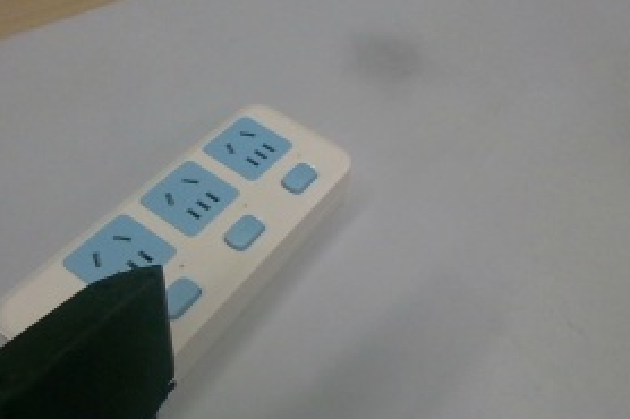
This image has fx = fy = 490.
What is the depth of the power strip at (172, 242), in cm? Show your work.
Actual size ≈ 7.4 cm
Edges: (134, 194), (232, 317)
Size in pixels = √((232 - 134)² + (317 - 194)²) = 157 px
Distance from the camera = focal length · actual size / size in pixels = 490 · 7.4 / 157 = 23.1 cm
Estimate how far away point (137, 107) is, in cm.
29.6
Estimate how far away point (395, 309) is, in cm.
24.8
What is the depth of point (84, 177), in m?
0.264
